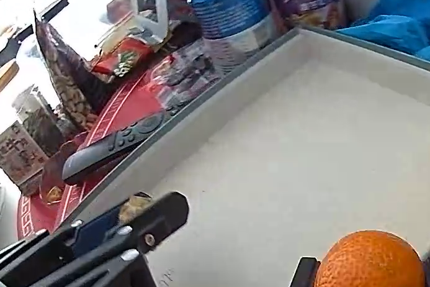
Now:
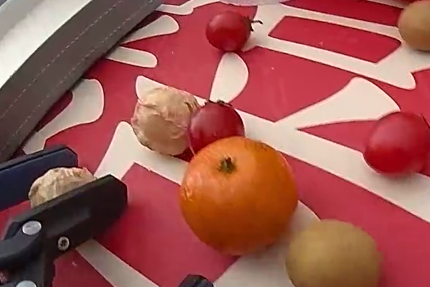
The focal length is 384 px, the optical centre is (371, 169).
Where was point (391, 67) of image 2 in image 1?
out of view
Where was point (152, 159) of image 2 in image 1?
out of view
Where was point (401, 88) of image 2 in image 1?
out of view
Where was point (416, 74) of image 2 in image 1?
out of view
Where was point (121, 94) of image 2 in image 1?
out of view
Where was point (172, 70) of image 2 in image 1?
out of view
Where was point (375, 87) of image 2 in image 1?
out of view
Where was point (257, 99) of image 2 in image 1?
out of view
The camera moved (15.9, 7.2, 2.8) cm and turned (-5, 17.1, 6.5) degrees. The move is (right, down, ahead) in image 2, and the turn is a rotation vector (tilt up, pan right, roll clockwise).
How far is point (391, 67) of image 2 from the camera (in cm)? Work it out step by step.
Match in image 1: out of view, so can't triangulate
Estimated depth: about 17.3 cm
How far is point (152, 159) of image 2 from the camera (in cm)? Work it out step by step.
Match in image 1: out of view, so can't triangulate
Estimated depth: about 14.3 cm
